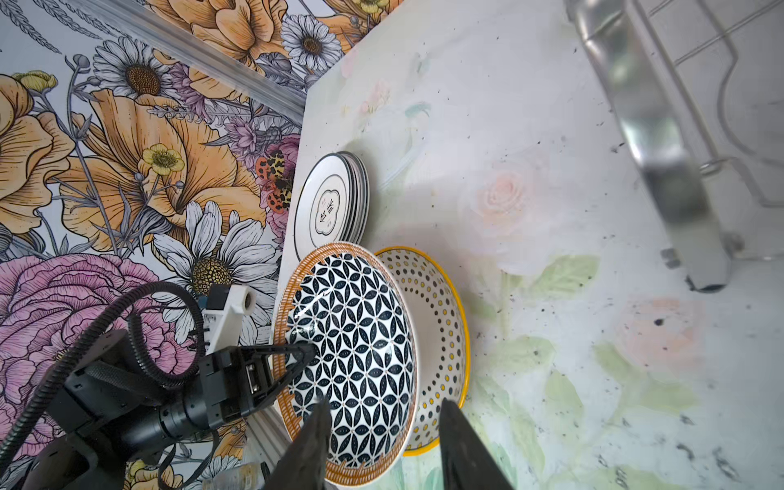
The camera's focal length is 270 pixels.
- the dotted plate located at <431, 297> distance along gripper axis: 19 cm
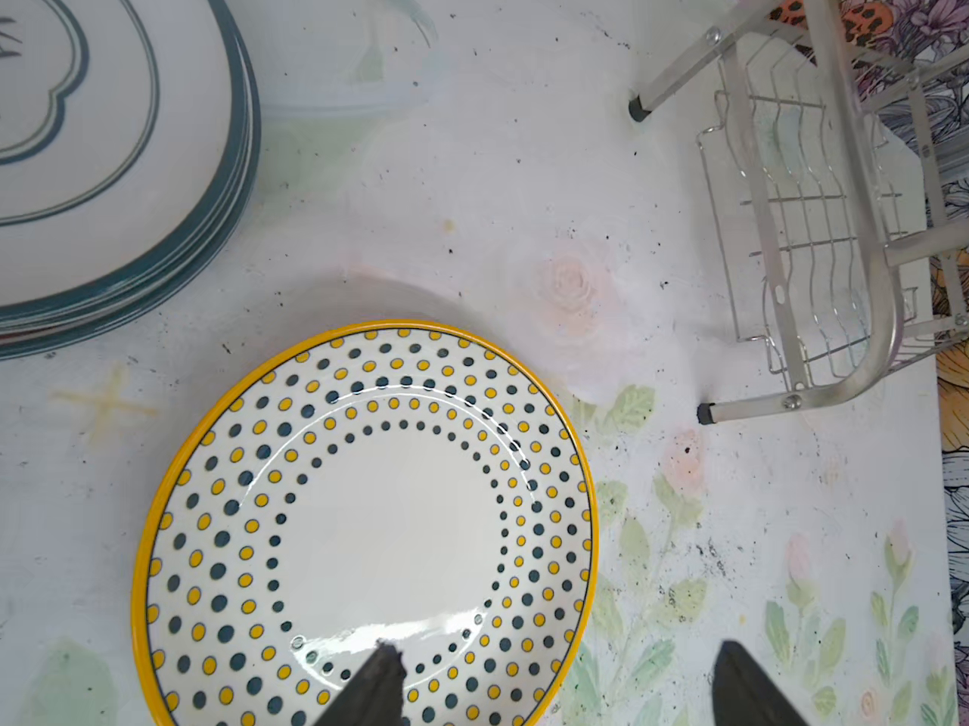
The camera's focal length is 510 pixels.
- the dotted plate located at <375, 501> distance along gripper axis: 15 cm
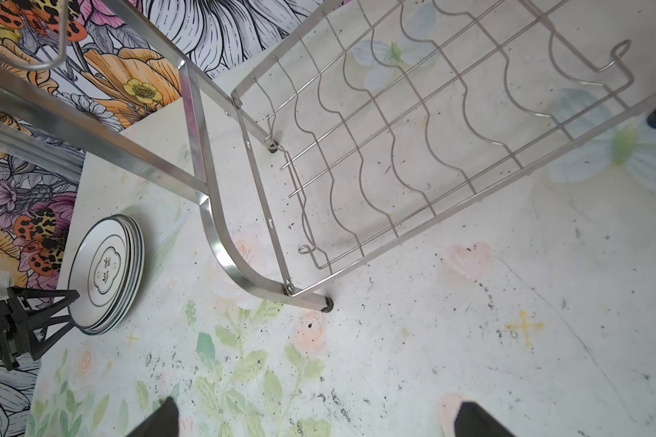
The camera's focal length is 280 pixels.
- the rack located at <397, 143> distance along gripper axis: 27 cm
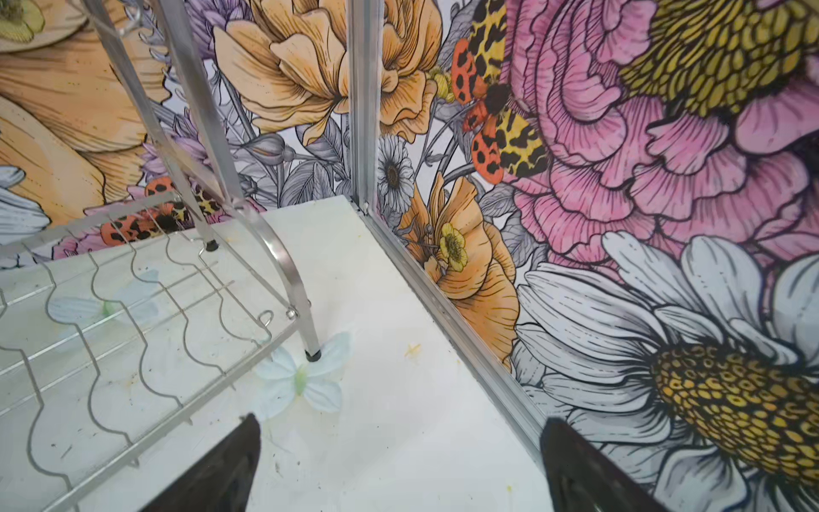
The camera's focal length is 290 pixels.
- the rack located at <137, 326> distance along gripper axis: 20 cm
